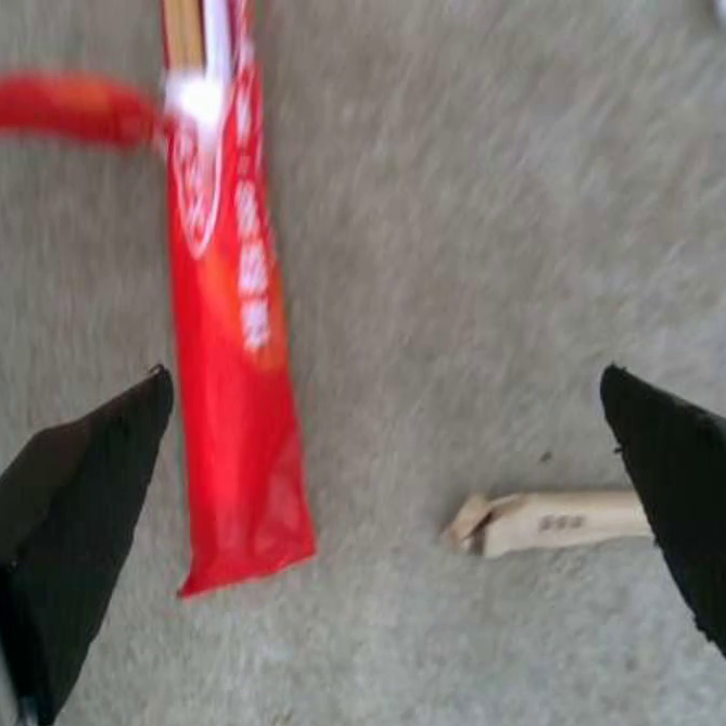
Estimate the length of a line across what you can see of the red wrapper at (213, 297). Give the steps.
Actual span: about 3.7 cm
Endpoints: (173, 299), (281, 295)
Span in the image = sqrt((281 - 173)^2 + (299 - 295)^2) = 108 px
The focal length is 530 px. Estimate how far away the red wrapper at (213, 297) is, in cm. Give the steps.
Distance from the camera = focal length * actual span / span in the image = 530 * 3.7 / 108 = 18.2 cm
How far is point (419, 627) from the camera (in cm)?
22.1
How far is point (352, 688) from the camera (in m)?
0.220
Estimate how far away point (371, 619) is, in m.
0.218
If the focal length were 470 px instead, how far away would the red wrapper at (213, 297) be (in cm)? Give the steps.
Distance from the camera = focal length * actual span / span in the image = 470 * 3.7 / 108 = 16.1 cm
